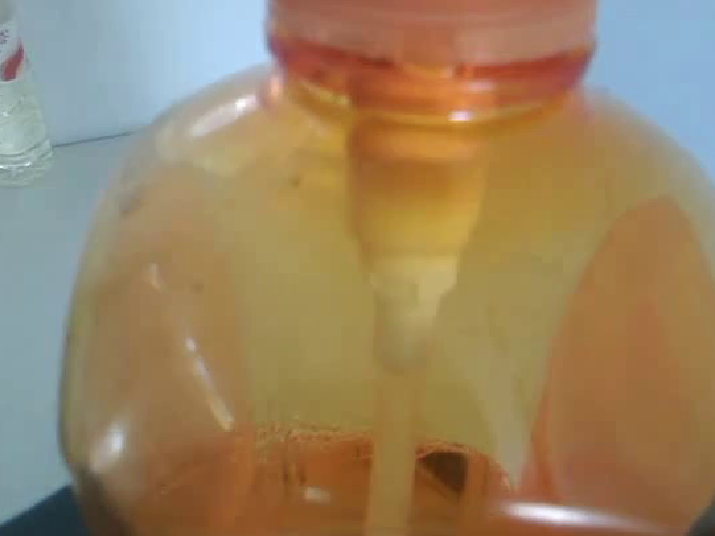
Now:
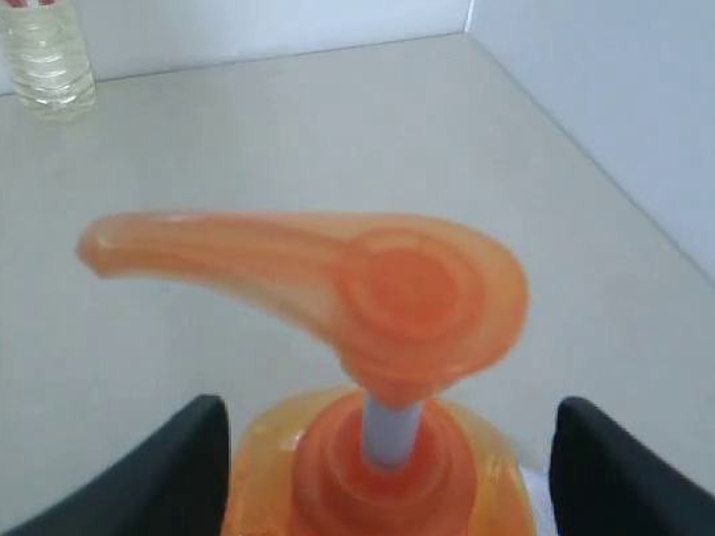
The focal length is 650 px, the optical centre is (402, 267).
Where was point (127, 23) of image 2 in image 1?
[81, 92]
